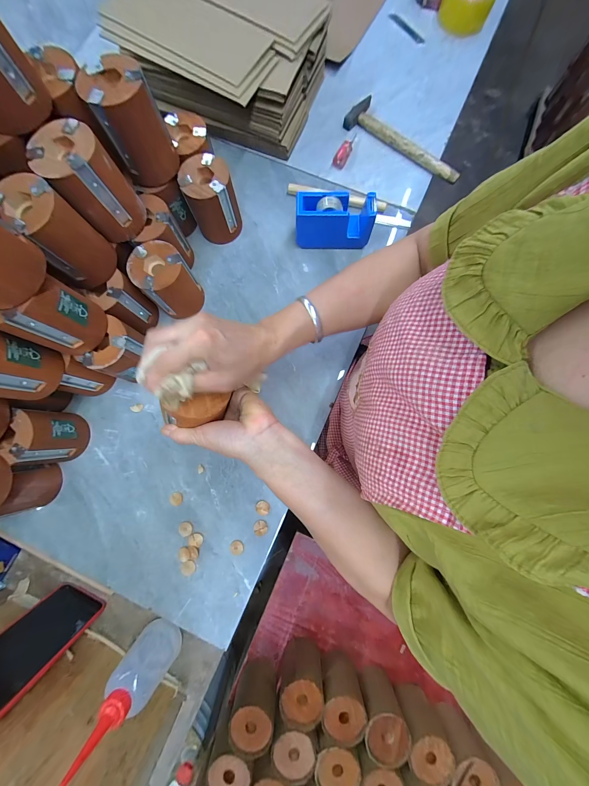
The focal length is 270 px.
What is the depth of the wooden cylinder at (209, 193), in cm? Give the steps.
Edges: (193, 155), (232, 241)
Real size across the view ≈ 15.8 cm
Apparent size = sqrt((232 - 193)^2 + (241 - 155)^2) = 94 px
Distance from the camera = focal length * real size / apparent size = 270 * 15.8 / 94 = 45.4 cm
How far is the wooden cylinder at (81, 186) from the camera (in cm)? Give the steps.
Edges: (38, 129), (143, 226)
Real size across the view ≈ 18.3 cm
Apparent size = sqrt((143 - 38)^2 + (226 - 129)^2) = 143 px
Distance from the camera = focal length * real size / apparent size = 270 * 18.3 / 143 = 34.6 cm
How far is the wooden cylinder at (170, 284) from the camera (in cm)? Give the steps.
Edges: (134, 247), (201, 309)
Real size across the view ≈ 14.7 cm
Apparent size = sqrt((201 - 134)^2 + (309 - 247)^2) = 91 px
Distance from the camera = focal length * real size / apparent size = 270 * 14.7 / 91 = 43.6 cm
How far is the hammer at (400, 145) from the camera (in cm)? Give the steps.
Edges: (358, 102), (452, 184)
Real size across the view ≈ 23.9 cm
Apparent size = sqrt((452 - 358)^2 + (184 - 102)^2) = 125 px
Distance from the camera = focal length * real size / apparent size = 270 * 23.9 / 125 = 51.6 cm
